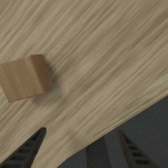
The estimated depth of pixel (44, 48) from the camera is 15.2cm.
From the lens, the cube @ (23, 77) is about 12.2cm away.
Out of pixel (15, 131) and pixel (130, 125), closest to the camera is pixel (15, 131).
In camera coordinates, pixel (28, 119) has a depth of 17.5cm.
From the viewpoint of this photo, pixel (89, 162) is 46.5cm away.
In camera coordinates, pixel (138, 88) has a depth of 16.5cm.
